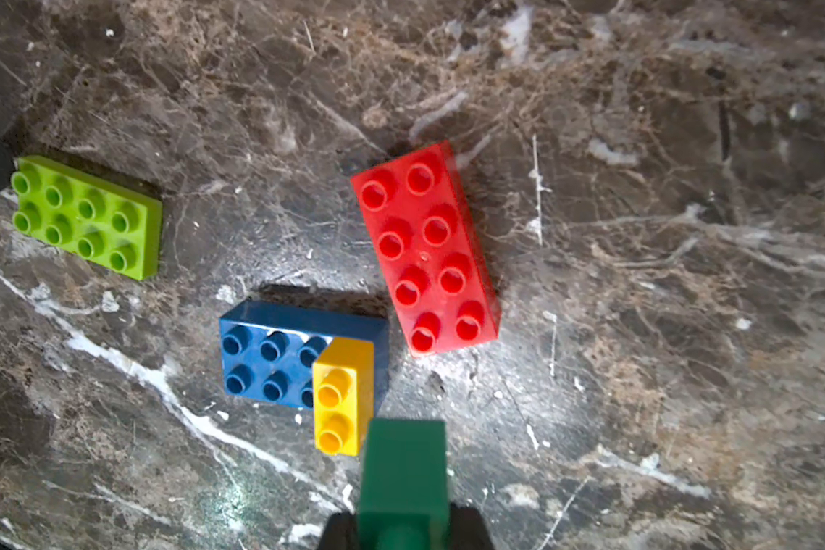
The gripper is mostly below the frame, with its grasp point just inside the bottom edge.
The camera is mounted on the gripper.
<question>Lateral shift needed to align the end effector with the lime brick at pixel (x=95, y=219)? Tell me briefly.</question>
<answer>Roughly 127 millimetres to the left.</answer>
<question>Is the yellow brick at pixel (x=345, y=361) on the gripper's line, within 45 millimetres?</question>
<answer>yes</answer>
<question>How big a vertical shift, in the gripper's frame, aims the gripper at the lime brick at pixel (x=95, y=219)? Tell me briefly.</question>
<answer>Estimate: 13 millimetres up.</answer>
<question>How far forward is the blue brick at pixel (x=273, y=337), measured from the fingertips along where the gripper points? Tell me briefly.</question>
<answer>That'd be 90 millimetres.</answer>
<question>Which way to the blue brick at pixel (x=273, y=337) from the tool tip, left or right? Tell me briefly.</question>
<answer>Going by the photo, left.</answer>
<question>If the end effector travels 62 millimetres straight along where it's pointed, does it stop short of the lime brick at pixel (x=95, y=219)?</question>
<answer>yes</answer>
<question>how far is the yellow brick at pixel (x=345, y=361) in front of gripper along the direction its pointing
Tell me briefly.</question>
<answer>I'd say 70 millimetres.</answer>
